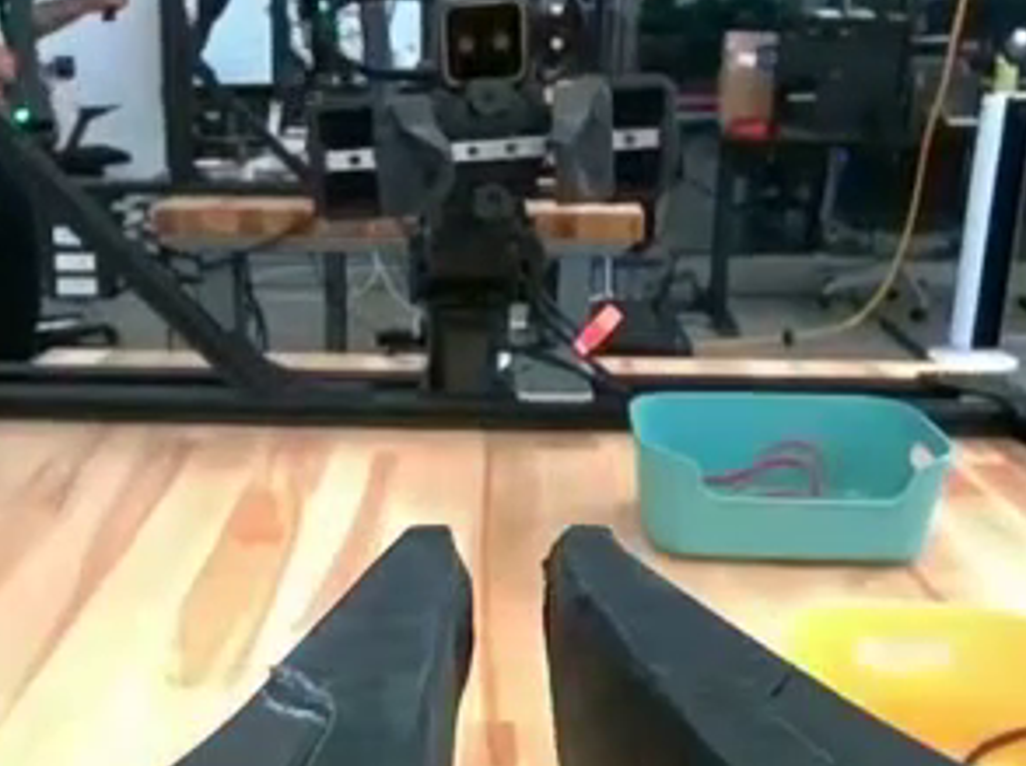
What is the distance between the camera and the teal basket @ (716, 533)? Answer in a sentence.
From where the picture was taken, the teal basket @ (716, 533) is about 56.4 centimeters away.
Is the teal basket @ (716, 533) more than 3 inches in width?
Yes
